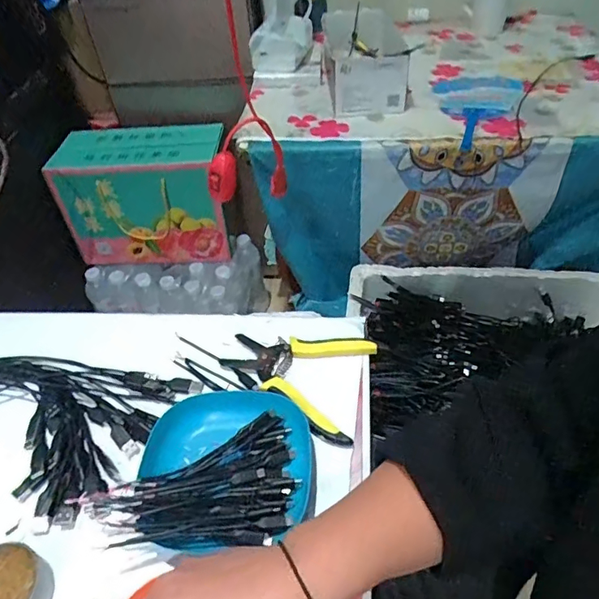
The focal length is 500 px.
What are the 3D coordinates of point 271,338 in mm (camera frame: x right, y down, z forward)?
(-30, 41, 530)

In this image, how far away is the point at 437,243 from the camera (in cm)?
91.3

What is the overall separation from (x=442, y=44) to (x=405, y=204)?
353mm

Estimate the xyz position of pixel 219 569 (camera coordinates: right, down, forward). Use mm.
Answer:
(-47, 160, 295)

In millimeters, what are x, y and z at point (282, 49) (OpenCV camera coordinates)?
(-29, -437, 871)

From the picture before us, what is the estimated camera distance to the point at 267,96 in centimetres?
89.9

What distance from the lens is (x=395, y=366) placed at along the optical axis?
73.7 centimetres

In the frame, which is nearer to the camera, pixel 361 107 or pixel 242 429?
pixel 242 429

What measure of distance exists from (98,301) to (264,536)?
82.6 centimetres

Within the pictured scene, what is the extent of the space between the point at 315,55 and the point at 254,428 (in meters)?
0.795

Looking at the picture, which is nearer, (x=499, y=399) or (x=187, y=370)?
(x=187, y=370)

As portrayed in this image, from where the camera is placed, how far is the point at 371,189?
0.824 m

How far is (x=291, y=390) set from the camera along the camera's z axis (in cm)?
47.0

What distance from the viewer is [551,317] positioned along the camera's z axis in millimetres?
931

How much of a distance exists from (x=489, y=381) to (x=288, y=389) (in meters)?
0.399

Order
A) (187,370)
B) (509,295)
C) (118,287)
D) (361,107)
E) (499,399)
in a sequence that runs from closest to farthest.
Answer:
(187,370), (499,399), (361,107), (509,295), (118,287)

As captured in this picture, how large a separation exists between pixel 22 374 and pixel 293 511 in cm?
31.3

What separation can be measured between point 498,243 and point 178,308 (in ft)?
2.128

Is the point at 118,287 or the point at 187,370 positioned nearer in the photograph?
the point at 187,370

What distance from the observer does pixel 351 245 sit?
914 mm

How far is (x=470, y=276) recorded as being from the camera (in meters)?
0.892

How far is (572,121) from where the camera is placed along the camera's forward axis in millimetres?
777

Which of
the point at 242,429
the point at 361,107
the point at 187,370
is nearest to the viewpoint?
the point at 242,429
